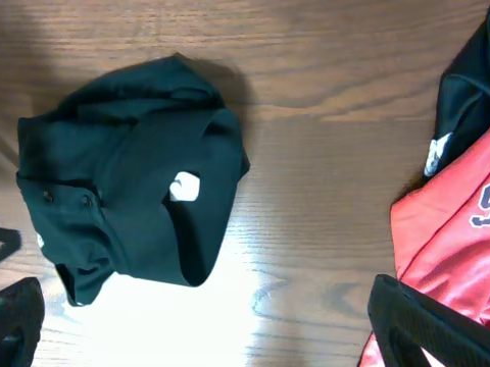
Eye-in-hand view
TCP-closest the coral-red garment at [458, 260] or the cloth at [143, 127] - the cloth
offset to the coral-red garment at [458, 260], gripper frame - right: 0.261 m / down: 0.142 m / forward: 0.203 m
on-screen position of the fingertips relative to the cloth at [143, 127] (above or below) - below
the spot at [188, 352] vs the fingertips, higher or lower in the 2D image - lower
